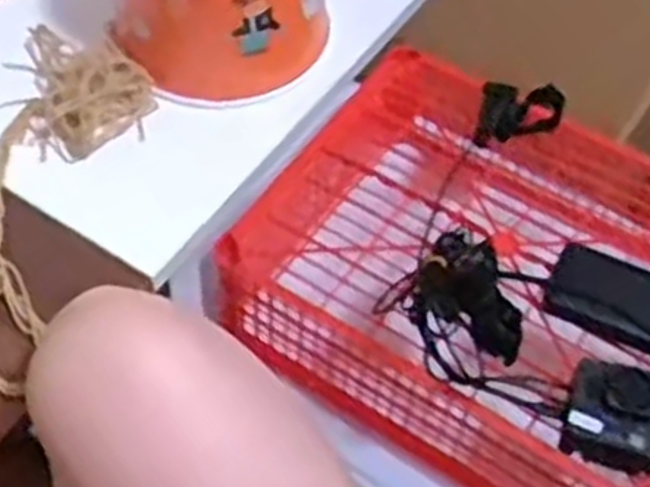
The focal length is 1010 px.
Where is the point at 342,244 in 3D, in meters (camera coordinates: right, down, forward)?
(0.018, 0.000, 1.018)

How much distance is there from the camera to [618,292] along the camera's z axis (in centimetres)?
97.6

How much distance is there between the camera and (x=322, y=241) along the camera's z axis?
40.27 inches

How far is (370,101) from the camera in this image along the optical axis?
1.143 metres

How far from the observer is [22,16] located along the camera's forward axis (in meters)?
0.759

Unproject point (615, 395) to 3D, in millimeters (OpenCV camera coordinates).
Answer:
(244, 127, 865)

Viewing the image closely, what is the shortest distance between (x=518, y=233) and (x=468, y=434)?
8.62 inches

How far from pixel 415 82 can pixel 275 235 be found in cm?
26.9

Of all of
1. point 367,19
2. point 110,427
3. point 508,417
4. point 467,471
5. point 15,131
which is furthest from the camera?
point 467,471

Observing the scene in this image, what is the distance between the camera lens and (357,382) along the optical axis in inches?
39.80

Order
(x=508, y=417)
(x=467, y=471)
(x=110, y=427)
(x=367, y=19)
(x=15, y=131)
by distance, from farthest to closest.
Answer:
(x=467, y=471)
(x=508, y=417)
(x=367, y=19)
(x=15, y=131)
(x=110, y=427)

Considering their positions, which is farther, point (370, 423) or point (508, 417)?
point (370, 423)

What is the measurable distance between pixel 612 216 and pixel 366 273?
0.331 m

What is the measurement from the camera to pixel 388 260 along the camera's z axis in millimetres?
998

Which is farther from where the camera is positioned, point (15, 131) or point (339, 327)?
point (339, 327)

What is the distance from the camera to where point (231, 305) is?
40.86 inches

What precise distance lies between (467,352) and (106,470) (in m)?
0.500

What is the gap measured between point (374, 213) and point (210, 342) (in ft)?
1.772

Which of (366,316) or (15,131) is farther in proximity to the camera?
(366,316)

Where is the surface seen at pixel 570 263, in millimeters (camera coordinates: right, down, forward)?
(237, 19, 989)

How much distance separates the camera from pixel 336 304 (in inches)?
37.96

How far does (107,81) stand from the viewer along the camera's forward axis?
26.90 inches

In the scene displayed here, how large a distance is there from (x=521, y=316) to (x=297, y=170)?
28.2 centimetres
